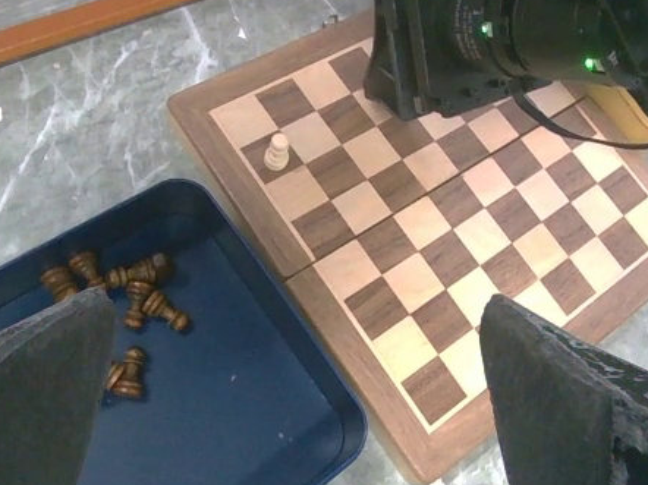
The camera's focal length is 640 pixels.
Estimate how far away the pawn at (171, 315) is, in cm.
37.3
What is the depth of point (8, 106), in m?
0.413
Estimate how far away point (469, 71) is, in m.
0.332
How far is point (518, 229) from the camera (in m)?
0.432
